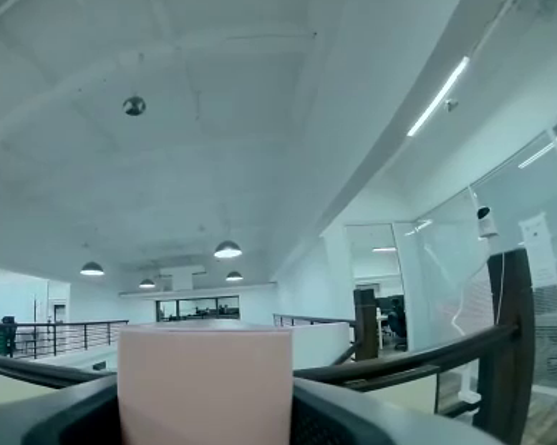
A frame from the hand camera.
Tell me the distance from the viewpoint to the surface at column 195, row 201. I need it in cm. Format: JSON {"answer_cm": 417.8}
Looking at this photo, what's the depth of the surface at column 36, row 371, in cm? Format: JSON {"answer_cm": 26.1}
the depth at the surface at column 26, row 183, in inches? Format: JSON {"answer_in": 87.0}
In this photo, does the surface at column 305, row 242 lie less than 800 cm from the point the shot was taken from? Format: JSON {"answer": true}
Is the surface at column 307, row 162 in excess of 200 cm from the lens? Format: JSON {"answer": true}
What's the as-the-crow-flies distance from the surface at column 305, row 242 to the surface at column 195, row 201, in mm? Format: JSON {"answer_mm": 2292}
